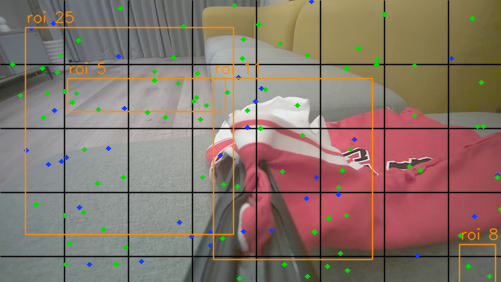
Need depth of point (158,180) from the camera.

I'd say 8.3 inches.

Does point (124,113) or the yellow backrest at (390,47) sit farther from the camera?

I think point (124,113).

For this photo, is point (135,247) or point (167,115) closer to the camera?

Point (135,247) is closer.

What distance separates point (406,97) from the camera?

24.5 inches or so.

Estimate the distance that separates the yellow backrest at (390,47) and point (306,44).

That's roughly 26.2 inches.

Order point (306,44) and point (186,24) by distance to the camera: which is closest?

Going with point (306,44).

